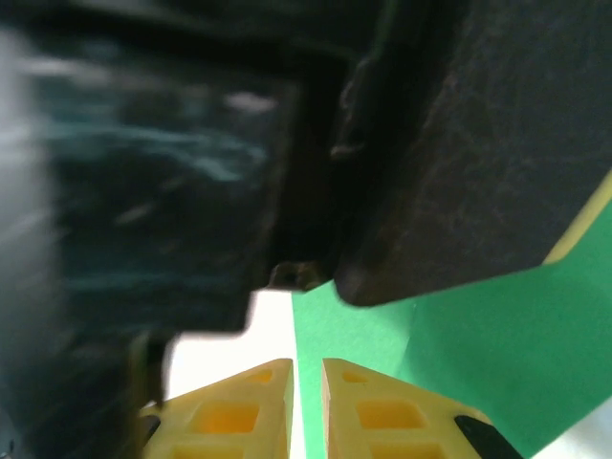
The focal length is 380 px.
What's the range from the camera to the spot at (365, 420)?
about 7.1 cm
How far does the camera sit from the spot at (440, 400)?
about 6.9 cm
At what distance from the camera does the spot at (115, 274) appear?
about 3.9 cm
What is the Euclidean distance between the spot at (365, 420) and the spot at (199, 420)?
about 3.1 cm
